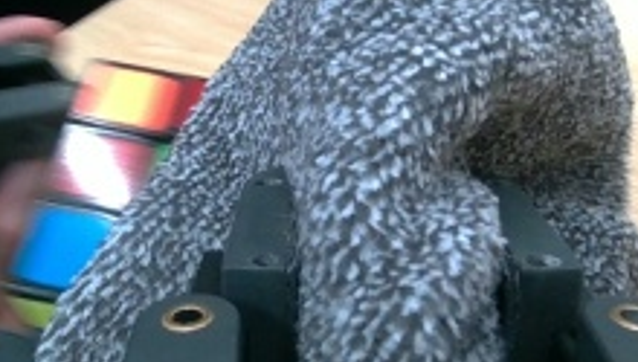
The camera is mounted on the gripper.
Who's closer to the camera, the point at (372,357) or the point at (105,91)? Format: JSON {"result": "point at (372,357)"}
Taking 180 mm as the threshold, is the point at (488,76) beyond it from the camera? Format: JSON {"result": false}
The point at (166,189) — depth (mm)? Format: JSON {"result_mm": 92}
Depth to the point at (569,198), please. I need it in mm. Format: JSON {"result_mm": 98}
Between the point at (488,76) and the point at (216,311), how far is it (mm)? Format: JSON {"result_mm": 45}
Give the 3D distance separating the point at (166,189) and the point at (372,357). I need it in mm. Format: JSON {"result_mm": 41}
